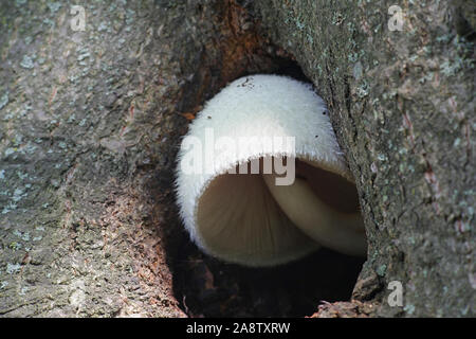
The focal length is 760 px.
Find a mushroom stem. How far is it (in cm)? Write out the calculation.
Location: (318, 217)
Endpoints: (262, 176), (366, 250)
Apparent size = √((366 - 262)² + (250 - 176)²) = 128 px
True size ≈ 7.6 cm
Distance from the camera = focal length · true size / apparent size = 760 · 7.6 / 128 = 45.1 cm
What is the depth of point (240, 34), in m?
0.445
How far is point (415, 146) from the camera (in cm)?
33.2
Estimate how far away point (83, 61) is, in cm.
42.0
